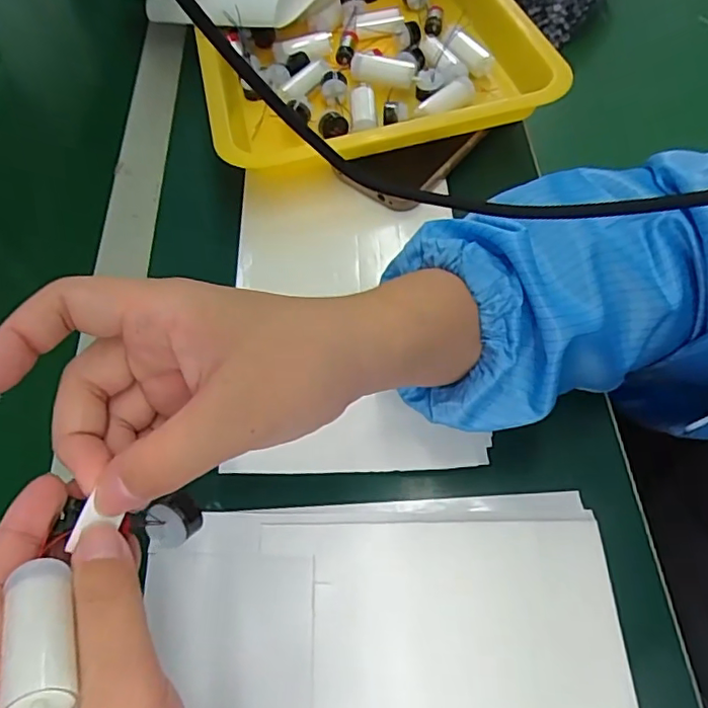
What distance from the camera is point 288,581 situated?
30.6 cm

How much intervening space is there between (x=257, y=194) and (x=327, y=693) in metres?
0.301

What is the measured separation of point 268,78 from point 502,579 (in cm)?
39.9

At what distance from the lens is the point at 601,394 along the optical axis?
336mm

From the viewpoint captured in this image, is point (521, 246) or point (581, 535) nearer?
point (521, 246)

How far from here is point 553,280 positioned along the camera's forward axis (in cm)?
28.2

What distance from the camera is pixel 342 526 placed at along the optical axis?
1.048 feet

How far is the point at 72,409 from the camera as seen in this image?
8.77 inches

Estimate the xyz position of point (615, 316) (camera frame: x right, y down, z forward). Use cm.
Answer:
(13.1, -1.9, 29.4)

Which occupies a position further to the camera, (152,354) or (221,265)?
(221,265)

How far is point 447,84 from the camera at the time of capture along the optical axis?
0.438 metres

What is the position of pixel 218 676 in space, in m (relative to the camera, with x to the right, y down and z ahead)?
(-0.065, 0.154, 0.282)

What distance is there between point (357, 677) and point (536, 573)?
10.4 centimetres

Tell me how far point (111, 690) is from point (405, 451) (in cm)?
19.4

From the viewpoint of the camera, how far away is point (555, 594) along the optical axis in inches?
11.84

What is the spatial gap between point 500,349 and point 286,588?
0.165 m

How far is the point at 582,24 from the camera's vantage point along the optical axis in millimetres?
1737

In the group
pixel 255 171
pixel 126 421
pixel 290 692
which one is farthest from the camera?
pixel 255 171

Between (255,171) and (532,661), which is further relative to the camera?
(255,171)

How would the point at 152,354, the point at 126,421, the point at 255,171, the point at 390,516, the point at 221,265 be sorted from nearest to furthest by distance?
the point at 152,354 → the point at 126,421 → the point at 390,516 → the point at 255,171 → the point at 221,265

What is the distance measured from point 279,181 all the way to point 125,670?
1.017ft

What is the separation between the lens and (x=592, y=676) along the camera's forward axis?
0.284m

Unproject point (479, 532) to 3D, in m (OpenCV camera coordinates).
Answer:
(0.066, 0.094, 0.313)
